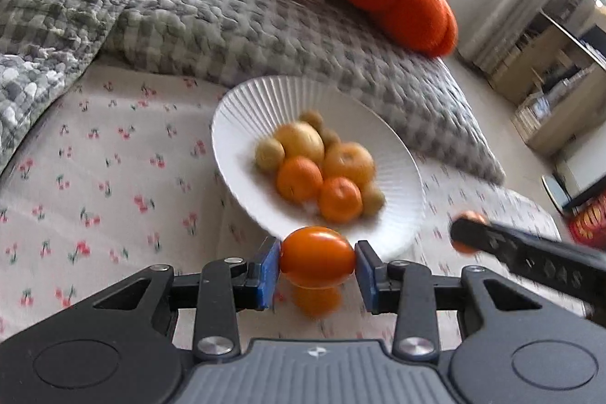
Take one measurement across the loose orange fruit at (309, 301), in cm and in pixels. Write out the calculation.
Physical size ≈ 3.6 cm
Opposite edges: (292, 300), (340, 303)
Size in pixels = √((340 - 292)² + (303 - 300)²) = 48 px
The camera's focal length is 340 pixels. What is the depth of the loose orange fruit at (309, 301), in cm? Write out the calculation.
Depth = focal length × physical size / size in pixels = 340 × 3.6 / 48 = 25.5 cm
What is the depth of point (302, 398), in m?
0.047
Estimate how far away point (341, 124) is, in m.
0.371
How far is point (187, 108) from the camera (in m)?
0.319
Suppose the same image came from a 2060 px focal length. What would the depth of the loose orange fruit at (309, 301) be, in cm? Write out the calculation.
Depth = focal length × physical size / size in pixels = 2060 × 3.6 / 48 = 154.5 cm
